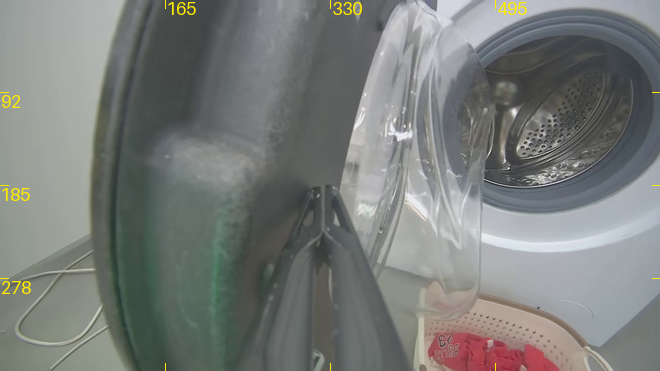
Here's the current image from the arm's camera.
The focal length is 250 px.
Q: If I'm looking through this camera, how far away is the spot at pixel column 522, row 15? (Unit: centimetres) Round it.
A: 37 centimetres
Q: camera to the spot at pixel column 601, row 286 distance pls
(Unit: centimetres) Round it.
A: 48 centimetres
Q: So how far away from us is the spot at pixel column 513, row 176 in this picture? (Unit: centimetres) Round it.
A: 51 centimetres
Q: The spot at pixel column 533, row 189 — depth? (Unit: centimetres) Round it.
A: 50 centimetres
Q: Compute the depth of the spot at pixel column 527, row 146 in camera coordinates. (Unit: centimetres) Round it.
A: 48 centimetres
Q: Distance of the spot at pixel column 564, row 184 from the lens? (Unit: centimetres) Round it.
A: 47 centimetres
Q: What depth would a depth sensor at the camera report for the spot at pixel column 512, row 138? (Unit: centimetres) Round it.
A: 49 centimetres
